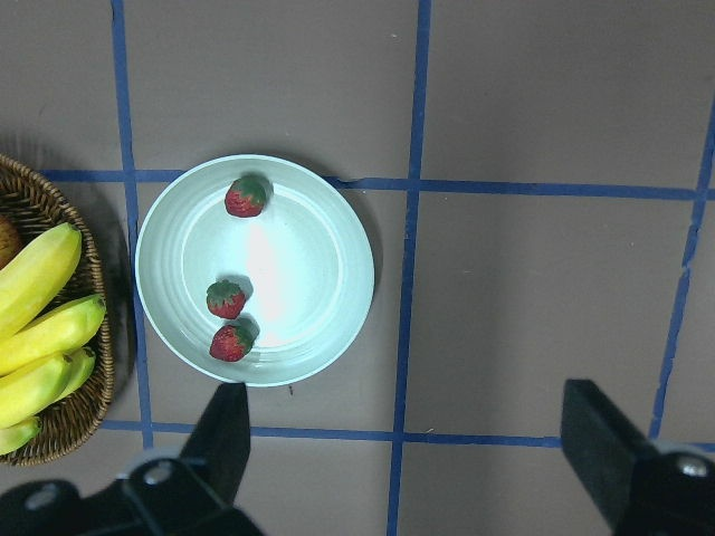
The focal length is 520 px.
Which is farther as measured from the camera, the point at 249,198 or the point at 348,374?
the point at 348,374

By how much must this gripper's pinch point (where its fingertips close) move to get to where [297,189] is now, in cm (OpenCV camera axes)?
(-6.7, -10.1, 26.5)

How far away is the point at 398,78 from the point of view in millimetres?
412

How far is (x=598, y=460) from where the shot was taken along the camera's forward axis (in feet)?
0.398

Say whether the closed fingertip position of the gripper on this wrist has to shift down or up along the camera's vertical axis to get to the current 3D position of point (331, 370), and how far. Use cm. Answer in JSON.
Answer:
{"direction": "down", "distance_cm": 5.6}

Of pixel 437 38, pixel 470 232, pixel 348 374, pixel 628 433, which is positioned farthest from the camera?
pixel 348 374

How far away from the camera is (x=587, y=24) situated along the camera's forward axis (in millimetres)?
401

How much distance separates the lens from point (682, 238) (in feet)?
1.448

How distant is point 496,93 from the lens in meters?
0.414

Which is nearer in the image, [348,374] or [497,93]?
[497,93]

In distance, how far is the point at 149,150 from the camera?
430mm

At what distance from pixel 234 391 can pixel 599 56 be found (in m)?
0.398

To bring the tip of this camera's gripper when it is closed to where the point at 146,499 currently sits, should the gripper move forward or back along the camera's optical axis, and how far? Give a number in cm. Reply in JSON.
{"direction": "back", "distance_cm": 6.8}

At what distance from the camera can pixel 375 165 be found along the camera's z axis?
430 mm

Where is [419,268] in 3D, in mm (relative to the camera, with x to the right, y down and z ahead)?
(46, 2, 451)

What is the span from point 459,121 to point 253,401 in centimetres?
31.0

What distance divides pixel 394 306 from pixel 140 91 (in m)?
0.275

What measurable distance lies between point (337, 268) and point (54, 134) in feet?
0.845

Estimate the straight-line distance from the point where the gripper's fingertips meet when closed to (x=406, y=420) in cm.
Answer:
34.7

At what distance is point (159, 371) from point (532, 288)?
34.5 centimetres

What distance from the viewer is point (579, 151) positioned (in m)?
0.425

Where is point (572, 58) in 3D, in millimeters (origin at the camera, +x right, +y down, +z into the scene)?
(161, -162, 407)

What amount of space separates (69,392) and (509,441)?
1.277 feet

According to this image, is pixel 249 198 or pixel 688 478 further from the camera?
pixel 249 198

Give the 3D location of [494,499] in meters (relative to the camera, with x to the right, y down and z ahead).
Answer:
(0.125, 0.228, 0.509)

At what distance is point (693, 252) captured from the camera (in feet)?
1.458

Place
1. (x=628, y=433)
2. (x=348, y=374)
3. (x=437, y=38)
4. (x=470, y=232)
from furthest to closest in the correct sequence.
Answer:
(x=348, y=374), (x=470, y=232), (x=437, y=38), (x=628, y=433)
